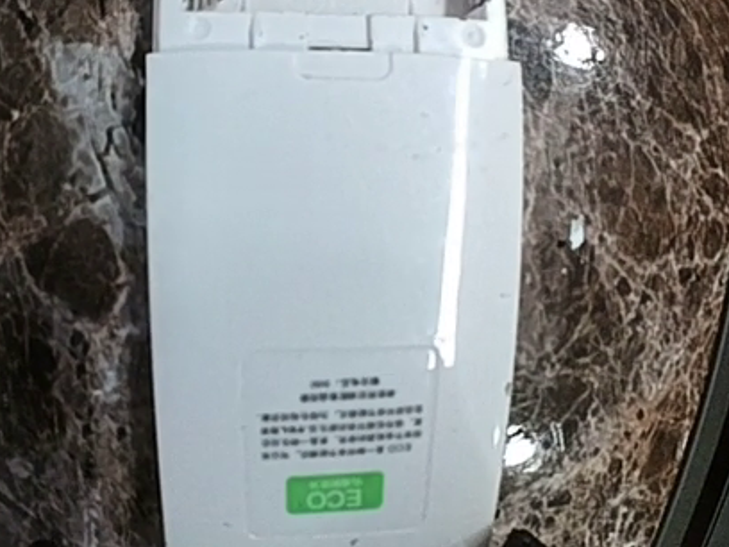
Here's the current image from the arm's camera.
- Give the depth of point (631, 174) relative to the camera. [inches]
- Roughly 4.3 inches.
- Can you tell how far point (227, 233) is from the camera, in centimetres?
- Roughly 8.1 centimetres.
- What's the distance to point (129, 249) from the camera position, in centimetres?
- Roughly 9.5 centimetres.
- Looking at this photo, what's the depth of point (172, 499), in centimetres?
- Roughly 8.6 centimetres.
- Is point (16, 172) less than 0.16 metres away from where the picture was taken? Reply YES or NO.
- YES.
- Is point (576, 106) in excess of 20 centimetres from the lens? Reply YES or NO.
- NO.
